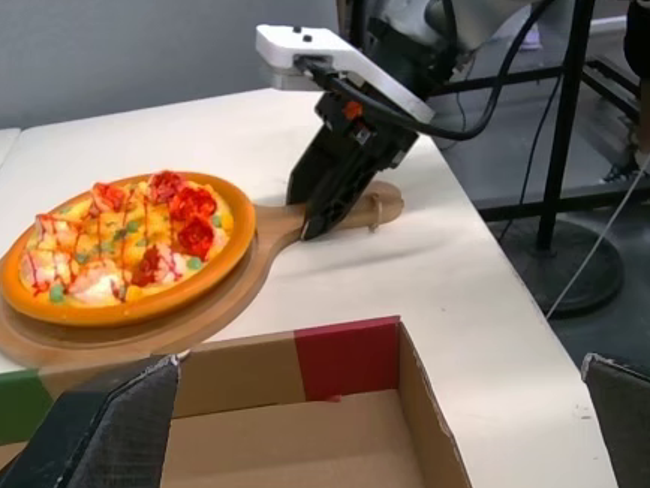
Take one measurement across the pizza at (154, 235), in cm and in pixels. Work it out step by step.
True size ≈ 13.9 cm
Endpoints: (18, 260), (232, 222)
Size in pixels = √((232 − 18)² + (260 − 222)²) = 217 px
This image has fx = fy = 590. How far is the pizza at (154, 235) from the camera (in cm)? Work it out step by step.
Distance = focal length × true size ÷ size in pixels = 590 × 13.9 ÷ 217 = 37.8 cm
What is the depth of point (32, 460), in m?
0.065
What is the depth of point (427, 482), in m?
0.252
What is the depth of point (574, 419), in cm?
28.0
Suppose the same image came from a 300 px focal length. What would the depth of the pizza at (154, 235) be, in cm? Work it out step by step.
Distance = focal length × true size ÷ size in pixels = 300 × 13.9 ÷ 217 = 19.2 cm
